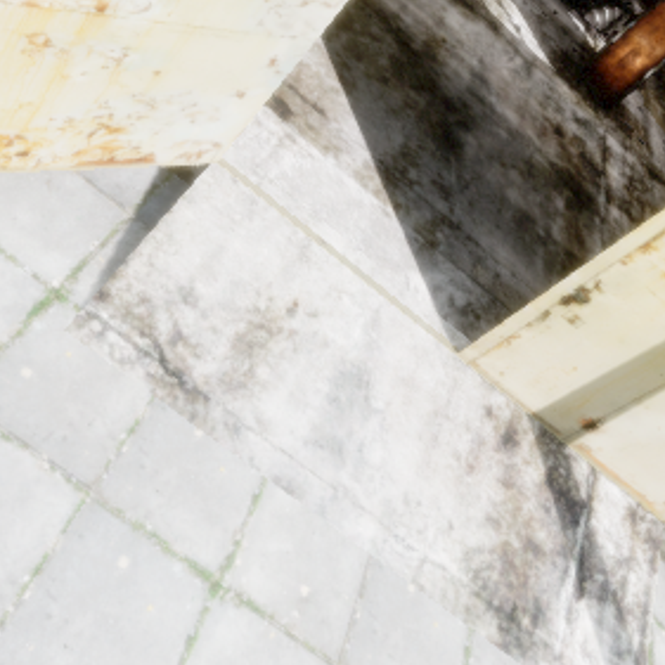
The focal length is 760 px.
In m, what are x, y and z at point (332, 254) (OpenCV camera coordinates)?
(0.01, -0.74, 6.73)

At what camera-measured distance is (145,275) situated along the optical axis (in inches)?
230

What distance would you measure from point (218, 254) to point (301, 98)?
7.84 feet

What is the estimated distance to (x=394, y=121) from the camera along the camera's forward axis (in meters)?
8.49

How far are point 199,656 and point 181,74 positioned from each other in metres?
3.63

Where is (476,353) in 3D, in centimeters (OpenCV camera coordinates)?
(133, 13, 700)

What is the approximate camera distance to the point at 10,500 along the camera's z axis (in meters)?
4.77

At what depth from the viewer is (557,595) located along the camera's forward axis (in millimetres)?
6820

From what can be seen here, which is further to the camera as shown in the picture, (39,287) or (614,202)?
(614,202)

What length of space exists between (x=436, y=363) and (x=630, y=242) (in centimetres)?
207

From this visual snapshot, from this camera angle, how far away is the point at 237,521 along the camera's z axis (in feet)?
18.2

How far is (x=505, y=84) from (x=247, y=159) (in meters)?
5.89

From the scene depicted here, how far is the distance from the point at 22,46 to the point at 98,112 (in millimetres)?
901

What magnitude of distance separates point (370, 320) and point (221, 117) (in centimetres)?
220

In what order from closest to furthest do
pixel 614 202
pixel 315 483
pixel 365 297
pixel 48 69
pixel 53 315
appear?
pixel 48 69 → pixel 53 315 → pixel 315 483 → pixel 365 297 → pixel 614 202

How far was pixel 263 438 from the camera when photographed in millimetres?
5921

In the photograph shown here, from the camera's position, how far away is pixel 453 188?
28.0 ft

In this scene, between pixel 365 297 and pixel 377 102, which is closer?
pixel 365 297

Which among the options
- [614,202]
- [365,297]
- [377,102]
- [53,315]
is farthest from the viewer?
[614,202]

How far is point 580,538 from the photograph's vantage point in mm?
7151

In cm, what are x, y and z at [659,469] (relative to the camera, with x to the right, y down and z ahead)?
(305, 120, 727)

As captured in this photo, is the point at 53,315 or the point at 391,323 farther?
the point at 391,323

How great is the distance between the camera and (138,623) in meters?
4.90
